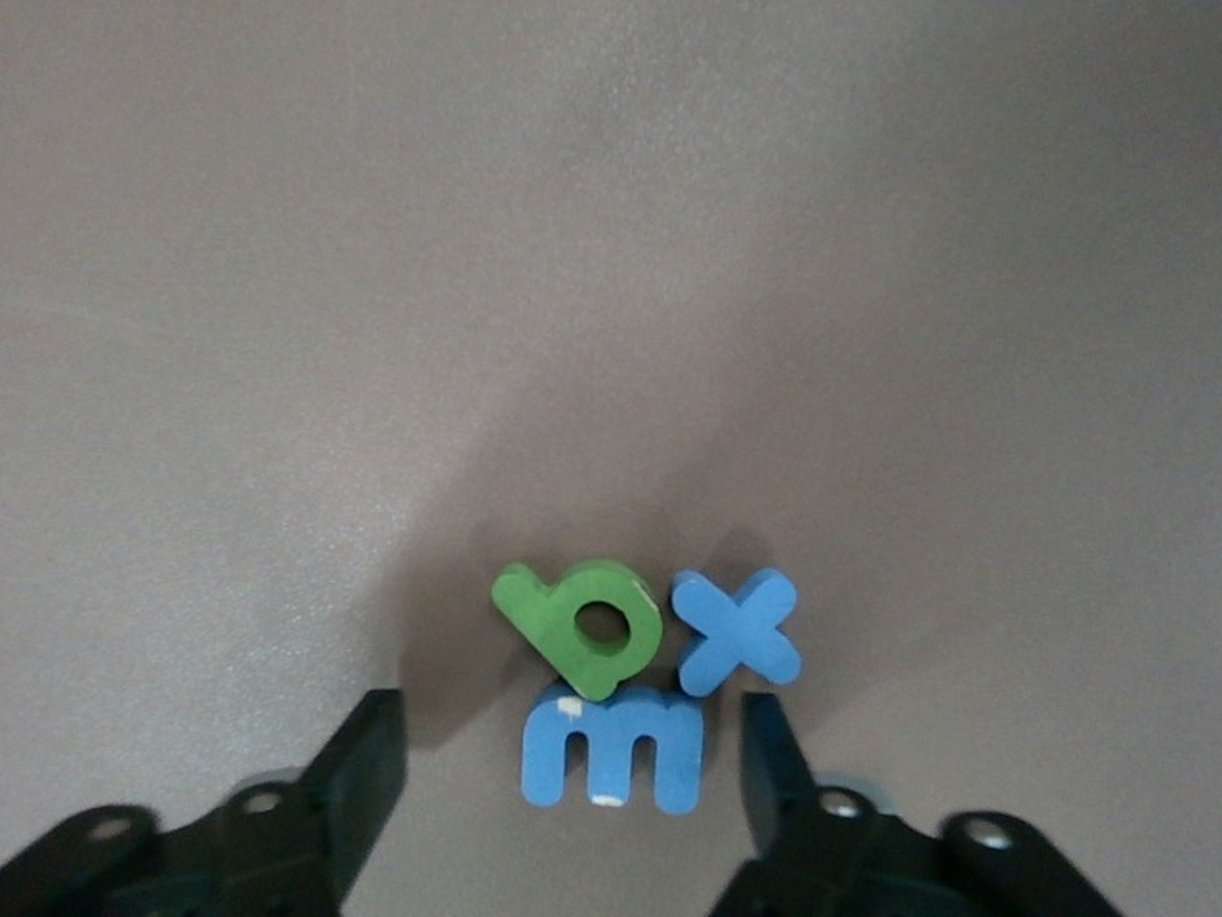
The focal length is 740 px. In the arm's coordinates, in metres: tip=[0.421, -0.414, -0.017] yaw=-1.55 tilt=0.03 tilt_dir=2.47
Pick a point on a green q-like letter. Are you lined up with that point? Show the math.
Green q-like letter: at (541, 610)
Where the gripper would land: (570, 746)
Gap right in the picture ≈ -0.004 m
Gap up in the picture ≈ 0.036 m
Picture right, in the arm's axes = (cos(yaw), sin(yaw)) = (cos(-1.55), sin(-1.55)) = (0.021, -1.000)
Picture up, in the arm's axes = (-sin(yaw), cos(yaw)) = (1.000, 0.021)
Move = gap right × picture right + gap up × picture up = -0.004 × (0.021, -1.000) + 0.036 × (1.000, 0.021) = (0.036, 0.005) m
New position = tip + move = (0.421, -0.414) + (0.036, 0.005) = (0.457, -0.409) m
Distance to move = √(0.036² + 0.005²) = 0.036 m
Lined up (within 0.02 m)? 0.036 ≥ 0.02, so no
